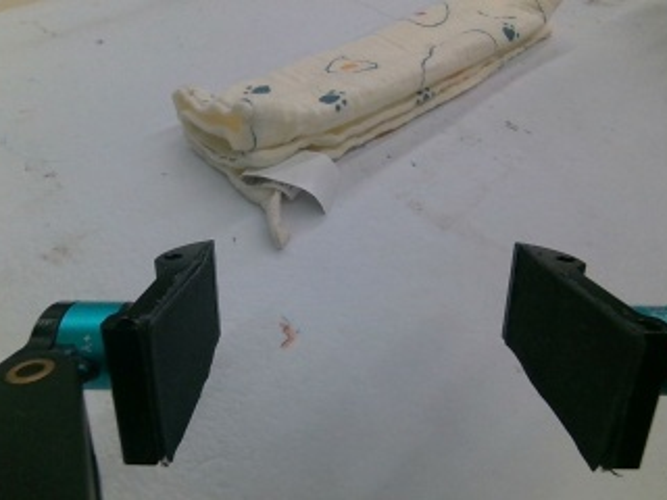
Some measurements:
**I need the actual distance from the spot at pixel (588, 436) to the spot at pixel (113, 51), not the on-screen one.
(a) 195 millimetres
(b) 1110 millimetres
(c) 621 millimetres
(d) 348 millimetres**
d

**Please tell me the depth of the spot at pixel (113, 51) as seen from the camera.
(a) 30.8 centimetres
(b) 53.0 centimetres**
a

